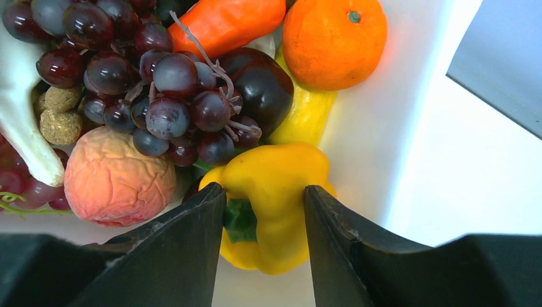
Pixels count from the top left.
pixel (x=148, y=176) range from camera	6.3 inches
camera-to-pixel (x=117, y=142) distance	6.3 inches
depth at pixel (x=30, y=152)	6.1 inches
